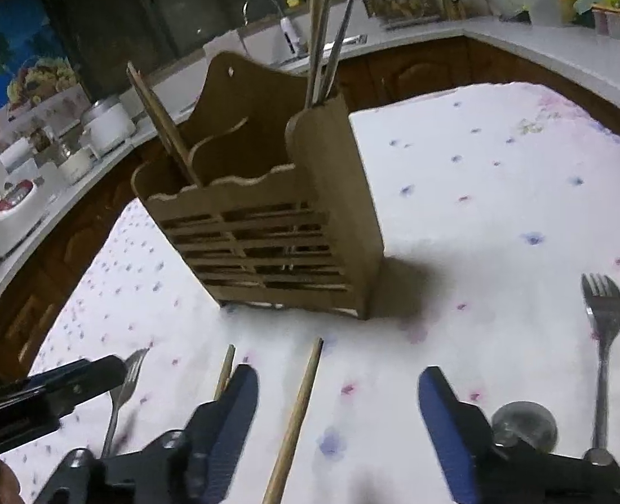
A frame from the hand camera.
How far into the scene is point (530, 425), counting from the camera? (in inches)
Somewhere near 5.1 in.

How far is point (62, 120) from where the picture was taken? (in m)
1.650 m.

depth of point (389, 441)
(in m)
Around 0.157 m.

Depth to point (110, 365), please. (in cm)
Roughly 17.0 cm.

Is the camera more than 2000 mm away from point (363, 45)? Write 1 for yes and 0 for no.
0

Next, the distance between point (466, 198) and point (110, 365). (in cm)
About 30.0 cm apart.

